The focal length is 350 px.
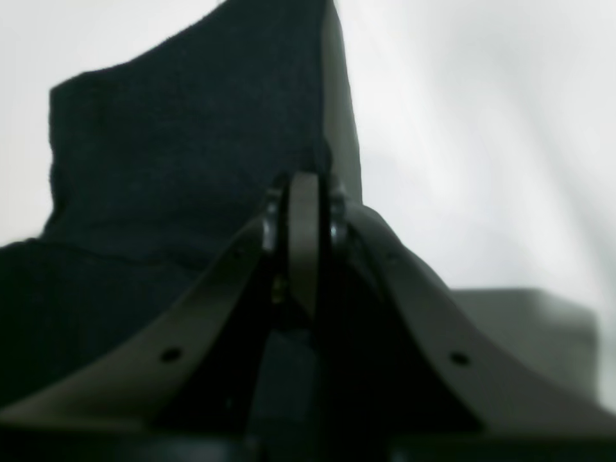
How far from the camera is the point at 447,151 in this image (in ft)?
0.430

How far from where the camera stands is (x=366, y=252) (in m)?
0.086

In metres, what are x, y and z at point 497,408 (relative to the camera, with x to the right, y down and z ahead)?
(0.026, 0.024, 0.047)

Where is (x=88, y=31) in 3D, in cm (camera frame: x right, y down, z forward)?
(-13.0, -11.9, 20.9)

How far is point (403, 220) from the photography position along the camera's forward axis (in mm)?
136

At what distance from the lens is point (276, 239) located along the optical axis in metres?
0.094

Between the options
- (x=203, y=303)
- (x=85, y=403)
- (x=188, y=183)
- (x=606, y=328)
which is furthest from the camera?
(x=188, y=183)

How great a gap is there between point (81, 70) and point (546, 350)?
27.1 centimetres

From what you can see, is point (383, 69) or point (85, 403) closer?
point (85, 403)

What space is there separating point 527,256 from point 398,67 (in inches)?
3.40

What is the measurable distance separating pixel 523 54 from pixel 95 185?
0.201 meters

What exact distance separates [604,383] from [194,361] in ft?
0.422

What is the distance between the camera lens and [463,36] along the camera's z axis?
130 millimetres

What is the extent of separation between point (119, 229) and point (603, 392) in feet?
0.687

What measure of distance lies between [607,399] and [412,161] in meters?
0.101

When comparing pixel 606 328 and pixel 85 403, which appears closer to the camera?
pixel 85 403

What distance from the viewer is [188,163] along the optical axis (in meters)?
0.166

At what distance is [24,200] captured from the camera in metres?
0.219

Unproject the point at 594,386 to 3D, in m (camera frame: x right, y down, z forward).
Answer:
(0.093, 0.050, 0.111)

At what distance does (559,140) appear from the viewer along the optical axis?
11.7 cm

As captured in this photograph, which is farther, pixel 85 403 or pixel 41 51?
pixel 41 51

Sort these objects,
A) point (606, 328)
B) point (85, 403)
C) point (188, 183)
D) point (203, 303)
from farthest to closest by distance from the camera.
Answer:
point (188, 183)
point (606, 328)
point (203, 303)
point (85, 403)

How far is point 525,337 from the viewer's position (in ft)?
0.392
